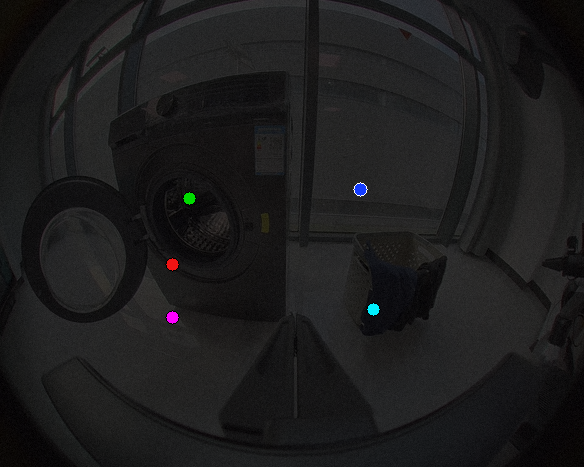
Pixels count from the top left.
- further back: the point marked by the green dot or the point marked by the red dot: point marked by the green dot
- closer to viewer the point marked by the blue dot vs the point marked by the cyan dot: point marked by the cyan dot
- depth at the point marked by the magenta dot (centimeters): 59.1
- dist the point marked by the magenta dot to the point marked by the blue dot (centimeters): 144.8
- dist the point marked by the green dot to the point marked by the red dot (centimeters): 34.0
